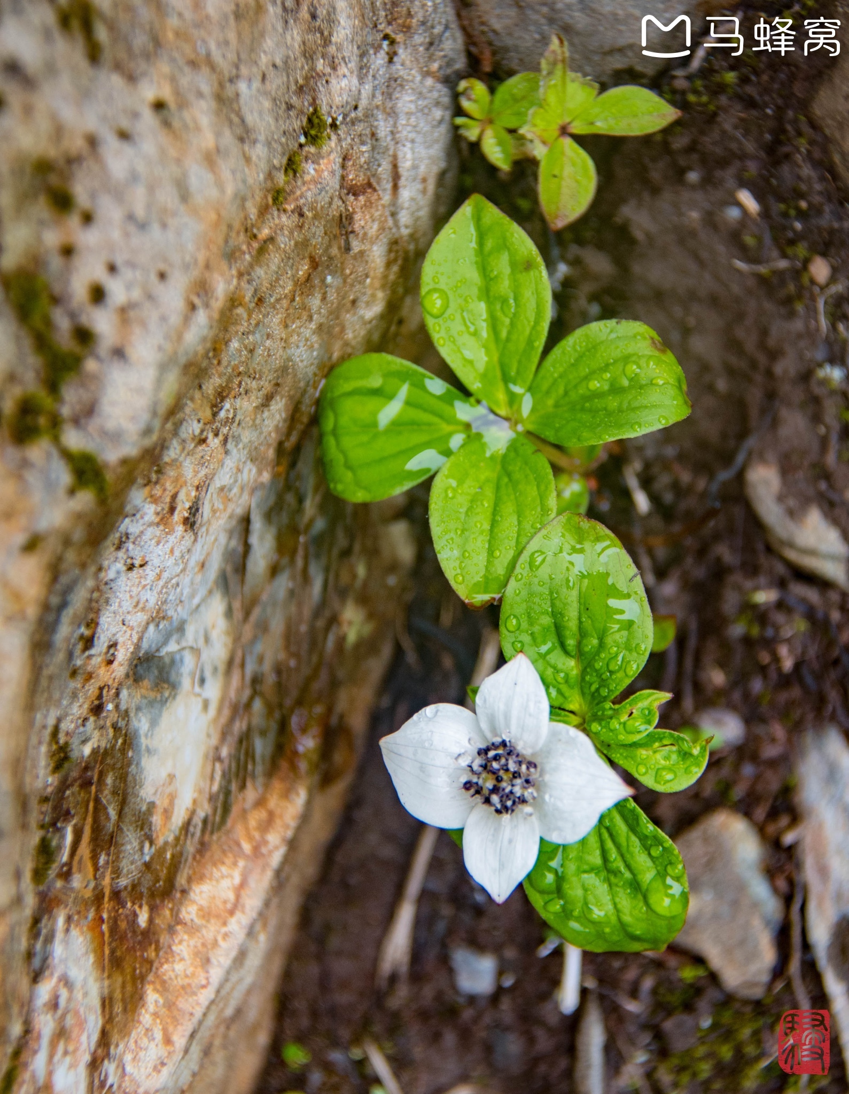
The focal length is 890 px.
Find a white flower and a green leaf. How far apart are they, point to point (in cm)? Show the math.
White flower: pixel (501, 776), depth ~ 13.9 cm
Green leaf: pixel (487, 303), depth ~ 15.3 cm
Offset across the image ~ 7.8 cm
Depth offset = 15.3 - 13.9 = 1.4 cm
Straight-line distance = sqrt(offset across the image**2 + depth offset**2) = sqrt(7.8**2 + 1.4**2) = 7.9 cm
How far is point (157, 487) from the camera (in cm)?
11.9
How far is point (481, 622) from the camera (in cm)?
21.7
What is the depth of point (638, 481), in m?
0.21
